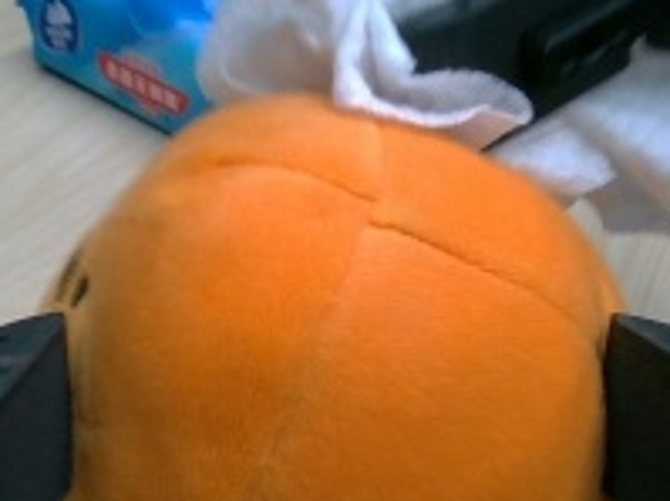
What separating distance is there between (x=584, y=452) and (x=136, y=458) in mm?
53

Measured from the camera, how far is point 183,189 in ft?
0.29

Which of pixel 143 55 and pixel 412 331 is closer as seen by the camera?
pixel 412 331

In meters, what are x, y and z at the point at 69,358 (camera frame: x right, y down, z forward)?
(-0.033, 0.013, 0.087)

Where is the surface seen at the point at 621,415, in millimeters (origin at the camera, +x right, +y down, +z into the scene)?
(35, 21, 93)

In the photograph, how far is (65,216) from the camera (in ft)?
0.94

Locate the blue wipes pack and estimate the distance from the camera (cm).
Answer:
(119, 8), 33.1 cm

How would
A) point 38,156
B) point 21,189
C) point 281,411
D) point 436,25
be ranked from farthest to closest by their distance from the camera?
1. point 38,156
2. point 21,189
3. point 436,25
4. point 281,411

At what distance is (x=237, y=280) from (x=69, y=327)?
0.081ft

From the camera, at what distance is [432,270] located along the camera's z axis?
0.08 m

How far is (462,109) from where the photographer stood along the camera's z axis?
11.2 centimetres

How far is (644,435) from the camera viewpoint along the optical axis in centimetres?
8.8

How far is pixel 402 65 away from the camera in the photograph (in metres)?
0.11

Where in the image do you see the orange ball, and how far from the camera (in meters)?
(348, 411), 0.078 meters

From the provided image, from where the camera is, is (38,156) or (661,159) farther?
(38,156)

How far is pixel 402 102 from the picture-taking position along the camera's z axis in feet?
0.36

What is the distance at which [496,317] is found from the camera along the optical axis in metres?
0.09
